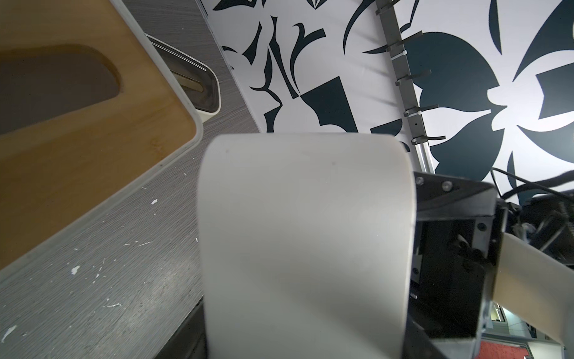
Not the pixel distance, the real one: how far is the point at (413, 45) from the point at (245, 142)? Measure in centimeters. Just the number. 60.2
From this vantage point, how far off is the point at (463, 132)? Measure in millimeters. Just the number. 515
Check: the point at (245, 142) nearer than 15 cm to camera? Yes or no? yes
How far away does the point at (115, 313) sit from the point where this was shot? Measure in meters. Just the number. 0.350
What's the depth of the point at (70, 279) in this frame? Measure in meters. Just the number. 0.318
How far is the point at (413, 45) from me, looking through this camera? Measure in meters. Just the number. 0.483
